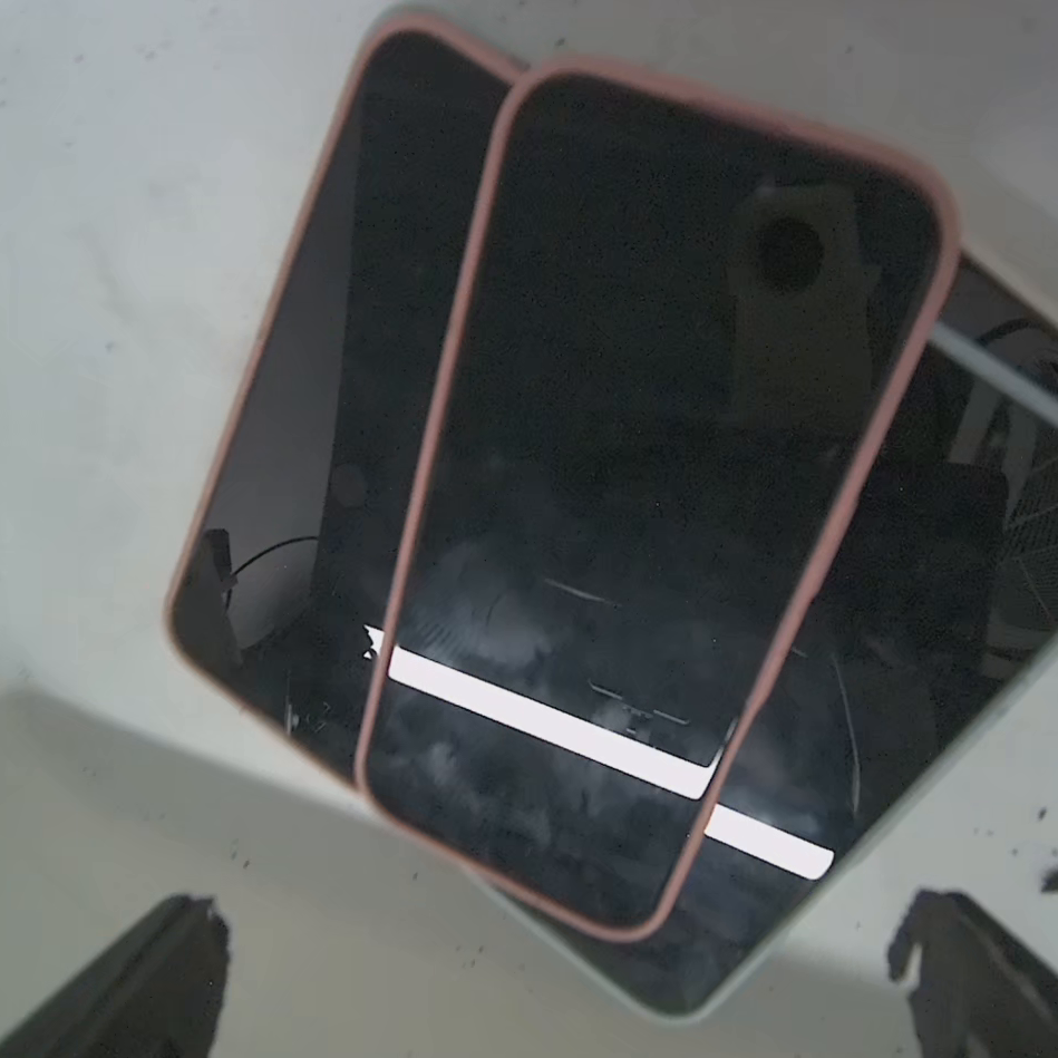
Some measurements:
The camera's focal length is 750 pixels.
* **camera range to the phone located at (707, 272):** 12.6 cm
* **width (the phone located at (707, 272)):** 7.9 cm
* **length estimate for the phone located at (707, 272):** 15.6 cm
